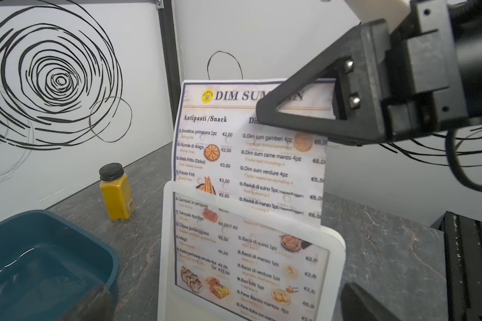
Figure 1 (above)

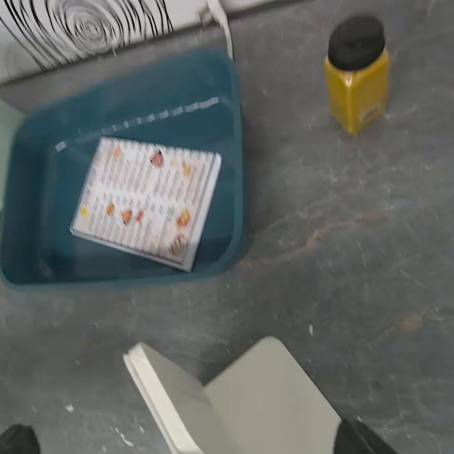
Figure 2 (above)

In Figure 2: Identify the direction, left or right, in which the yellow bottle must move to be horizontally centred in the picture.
Left

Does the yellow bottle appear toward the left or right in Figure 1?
Left

